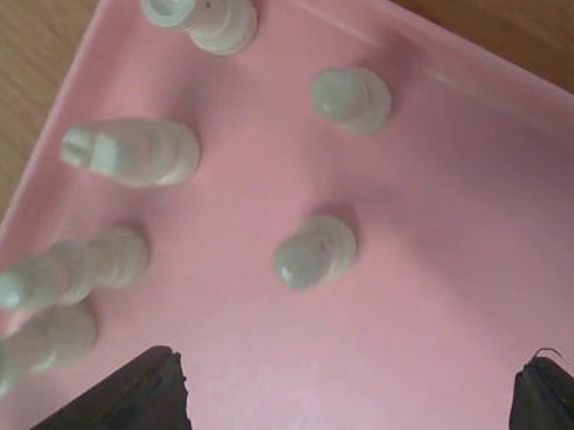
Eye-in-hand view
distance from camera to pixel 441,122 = 0.136 metres
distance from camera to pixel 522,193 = 0.131 metres
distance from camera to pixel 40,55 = 0.174 metres
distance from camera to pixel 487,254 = 0.136 metres
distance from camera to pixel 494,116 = 0.131 metres
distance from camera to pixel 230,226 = 0.157 metres
